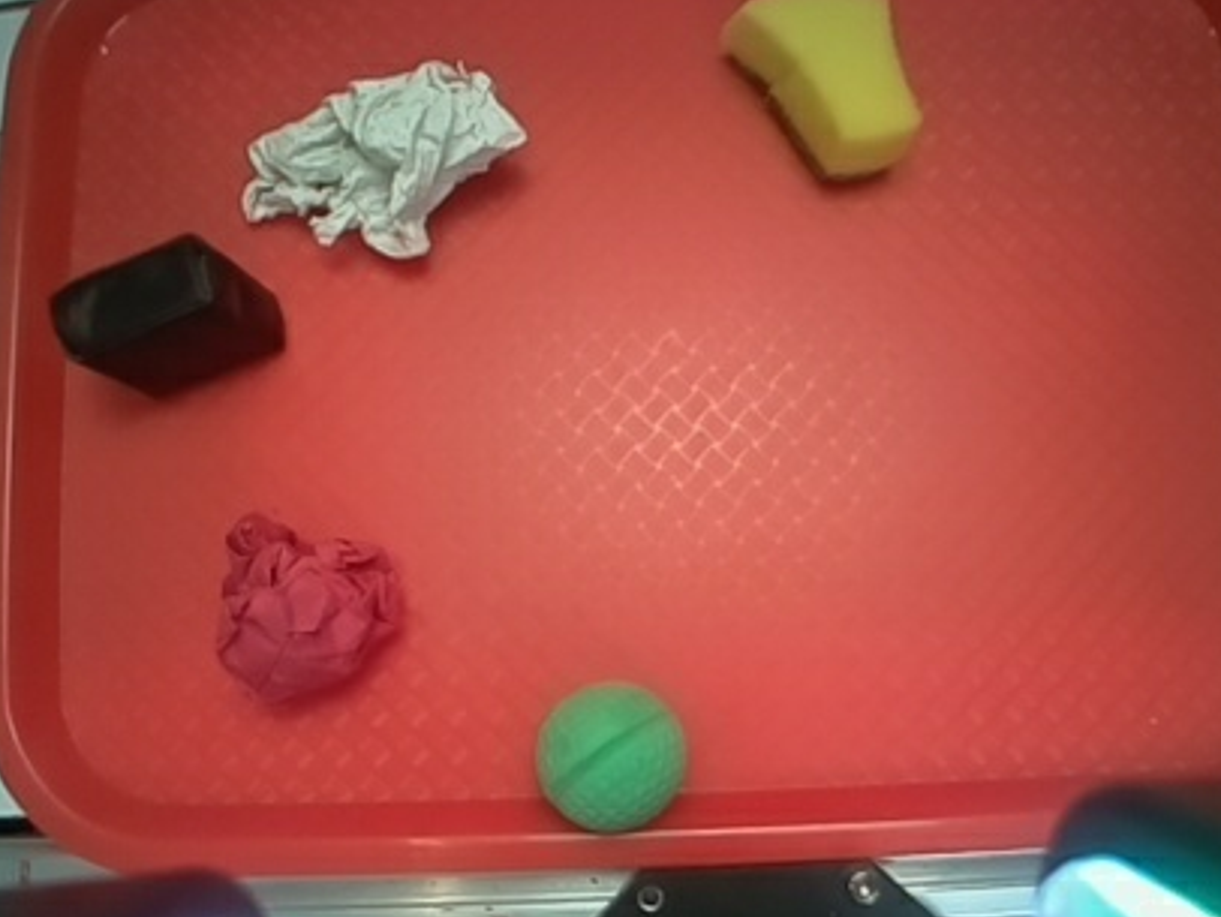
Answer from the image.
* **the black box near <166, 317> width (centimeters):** 5
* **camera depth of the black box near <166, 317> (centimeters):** 26
